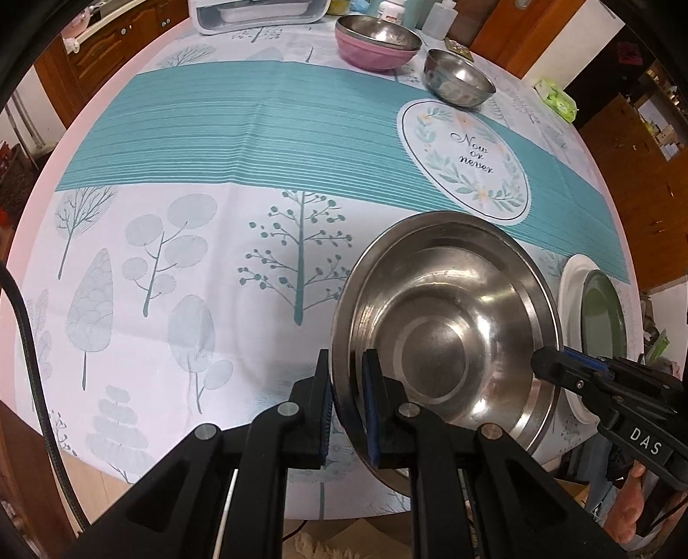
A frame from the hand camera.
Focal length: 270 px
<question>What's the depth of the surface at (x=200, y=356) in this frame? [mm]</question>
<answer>156 millimeters</answer>
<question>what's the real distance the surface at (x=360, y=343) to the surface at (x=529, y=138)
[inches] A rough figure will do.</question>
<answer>19 inches</answer>
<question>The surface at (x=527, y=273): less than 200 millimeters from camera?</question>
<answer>yes</answer>
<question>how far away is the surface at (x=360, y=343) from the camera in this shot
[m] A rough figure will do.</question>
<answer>0.13 meters</answer>
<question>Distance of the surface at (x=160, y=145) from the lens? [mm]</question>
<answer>194 millimeters</answer>
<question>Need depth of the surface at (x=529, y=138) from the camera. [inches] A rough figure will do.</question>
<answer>14 inches</answer>
